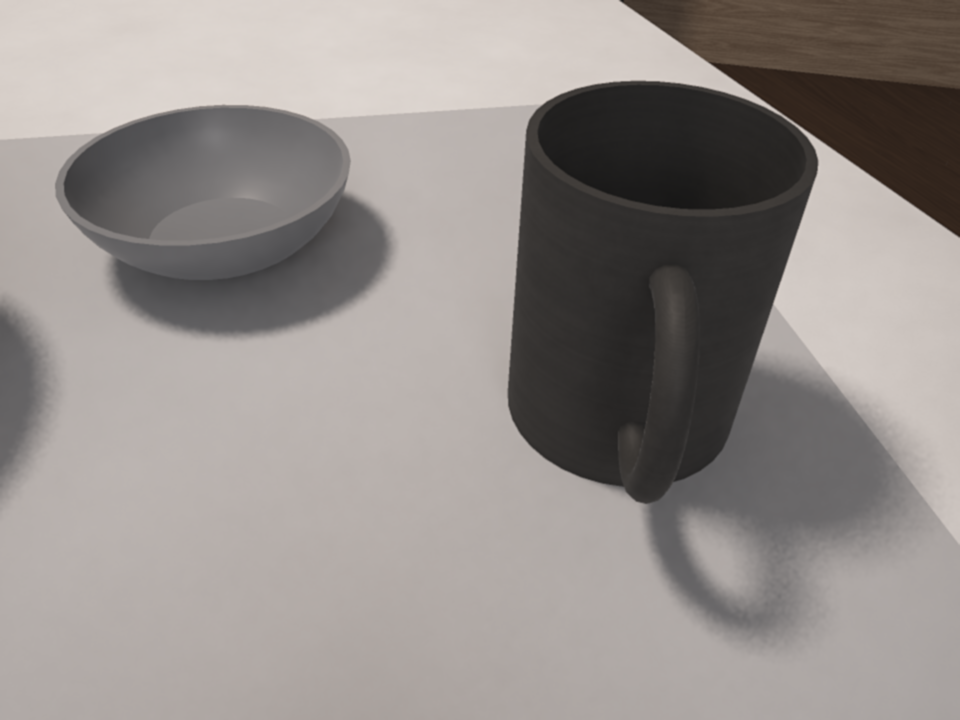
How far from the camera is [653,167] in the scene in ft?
0.851

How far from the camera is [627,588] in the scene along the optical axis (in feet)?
0.739

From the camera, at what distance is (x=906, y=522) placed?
9.65 inches

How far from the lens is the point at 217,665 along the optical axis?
0.205 m

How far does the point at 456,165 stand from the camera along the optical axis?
1.311 ft

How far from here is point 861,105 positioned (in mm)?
2260

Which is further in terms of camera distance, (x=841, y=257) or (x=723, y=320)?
(x=841, y=257)

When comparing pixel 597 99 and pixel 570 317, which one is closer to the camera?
pixel 570 317

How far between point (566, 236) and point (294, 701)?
13.2 centimetres

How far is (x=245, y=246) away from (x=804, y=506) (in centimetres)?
20.3

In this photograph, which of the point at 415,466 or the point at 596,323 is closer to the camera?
the point at 596,323

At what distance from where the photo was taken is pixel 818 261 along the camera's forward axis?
348mm

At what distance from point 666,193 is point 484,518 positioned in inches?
4.66

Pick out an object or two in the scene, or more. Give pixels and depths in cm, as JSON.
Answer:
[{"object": "mug", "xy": [640, 252], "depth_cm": 19.7}]

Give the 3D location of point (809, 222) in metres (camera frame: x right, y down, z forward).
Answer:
(0.149, -0.062, 0.371)

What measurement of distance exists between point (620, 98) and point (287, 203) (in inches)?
6.67

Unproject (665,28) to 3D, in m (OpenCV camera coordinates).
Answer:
(0.548, -0.978, 2.424)

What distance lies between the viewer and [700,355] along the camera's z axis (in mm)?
218
